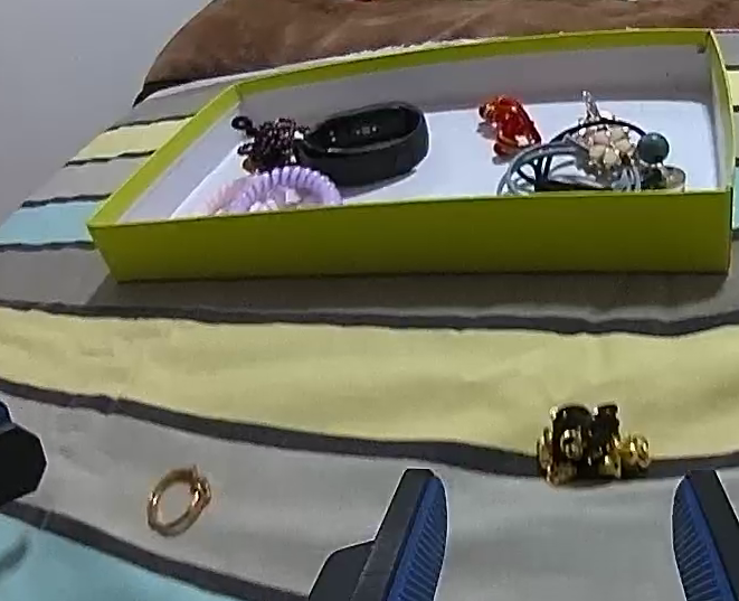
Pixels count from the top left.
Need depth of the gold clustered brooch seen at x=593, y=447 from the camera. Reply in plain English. From where the picture was taken, the gold clustered brooch seen at x=593, y=447 is about 16.1 centimetres away.
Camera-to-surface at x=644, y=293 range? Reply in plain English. The camera is separated from the surface at x=644, y=293 by 20.7 centimetres.
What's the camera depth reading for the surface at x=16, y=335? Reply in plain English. The camera sees the surface at x=16, y=335 at a depth of 32.4 centimetres.
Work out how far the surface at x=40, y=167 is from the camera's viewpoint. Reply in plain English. The surface at x=40, y=167 is at a depth of 148.8 centimetres.
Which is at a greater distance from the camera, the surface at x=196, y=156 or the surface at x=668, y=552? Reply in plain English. Of the pair the surface at x=196, y=156 and the surface at x=668, y=552, the one farther out is the surface at x=196, y=156.
